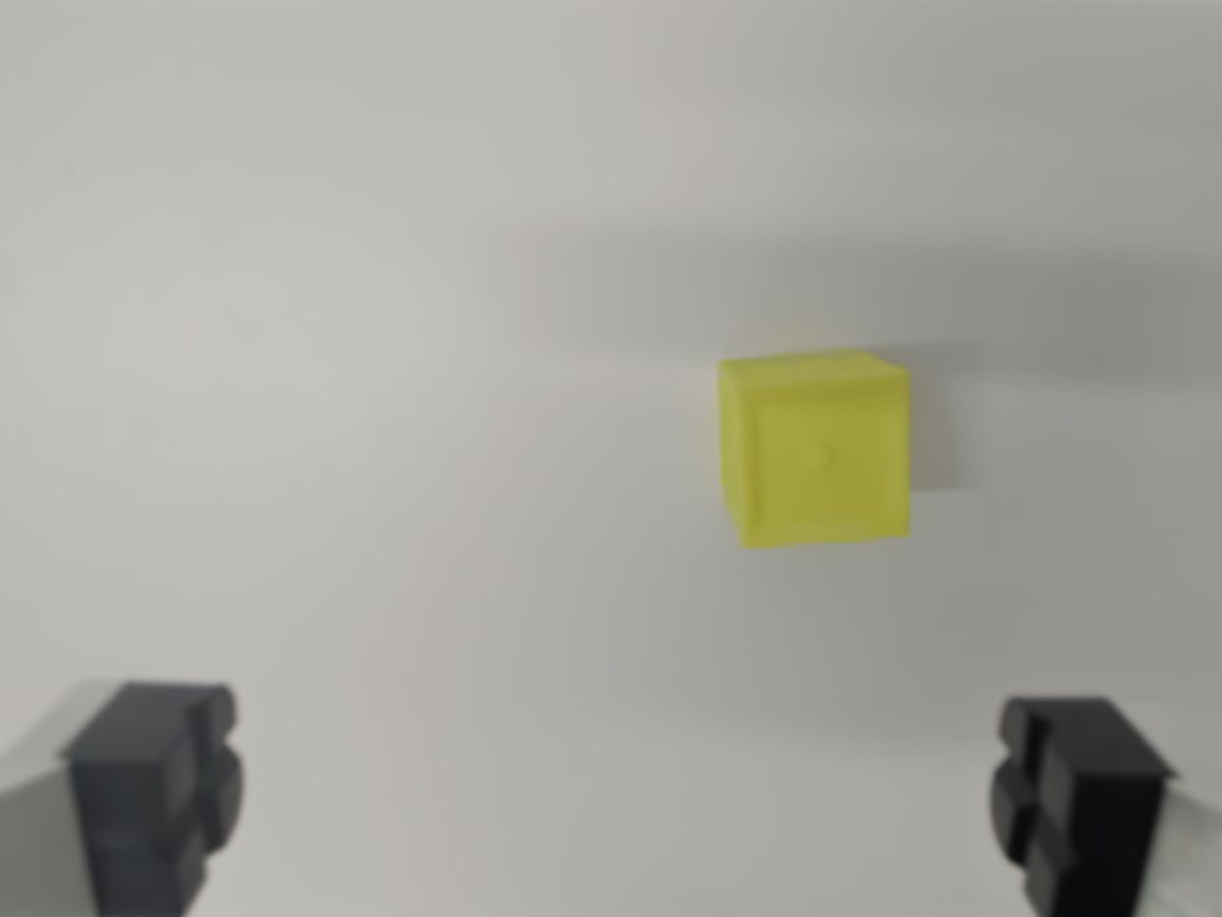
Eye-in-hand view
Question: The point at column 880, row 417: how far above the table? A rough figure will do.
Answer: 48 millimetres

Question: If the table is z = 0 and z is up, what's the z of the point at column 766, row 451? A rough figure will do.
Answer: 51 millimetres

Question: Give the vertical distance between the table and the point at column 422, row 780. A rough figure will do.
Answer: 0 millimetres

